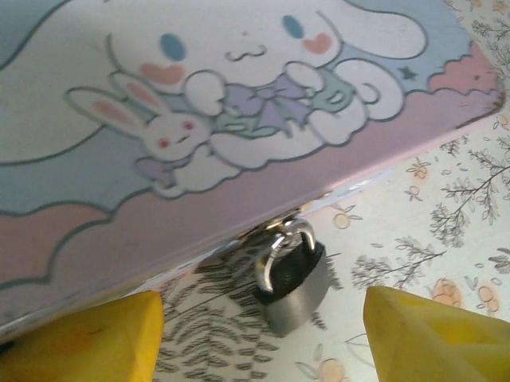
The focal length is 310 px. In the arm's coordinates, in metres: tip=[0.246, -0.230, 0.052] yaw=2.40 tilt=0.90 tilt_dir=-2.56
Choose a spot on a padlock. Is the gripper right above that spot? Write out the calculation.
Padlock: at (294, 287)
Spot straight below the gripper: (237, 310)
Error right in the image ≈ 0.017 m
Error up in the image ≈ 0.008 m
Image right, in the arm's axes = (cos(yaw), sin(yaw)) = (cos(2.40), sin(2.40)) = (-0.737, 0.675)
Image up, in the arm's axes = (-sin(yaw), cos(yaw)) = (-0.675, -0.737)
Move = error right × image right + error up × image up = 0.017 × (-0.737, 0.675) + 0.008 × (-0.675, -0.737) = (-0.018, 0.006) m
Goal = tip + move = (0.246, -0.230) + (-0.018, 0.006) = (0.228, -0.224) m
Length of the move = √((-0.018)² + 0.006²) = 0.019 m
Lined up (within 0.02 m)? 0.019 < 0.02, so yes
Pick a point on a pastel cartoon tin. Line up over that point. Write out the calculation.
Pastel cartoon tin: at (240, 119)
Spot straight below the gripper: (237, 310)
Error right in the image ≈ -0.017 m
Error up in the image ≈ 0.040 m
Image right, in the arm's axes = (cos(yaw), sin(yaw)) = (cos(2.40), sin(2.40)) = (-0.737, 0.675)
Image up, in the arm's axes = (-sin(yaw), cos(yaw)) = (-0.675, -0.737)
Move = error right × image right + error up × image up = -0.017 × (-0.737, 0.675) + 0.040 × (-0.675, -0.737) = (-0.014, -0.041) m
Goal = tip + move = (0.246, -0.230) + (-0.014, -0.041) = (0.232, -0.271) m
Length of the move = √((-0.014)² + (-0.041)²) = 0.043 m
Lined up already (within 0.02 m)? 0.043 ≥ 0.02, so no
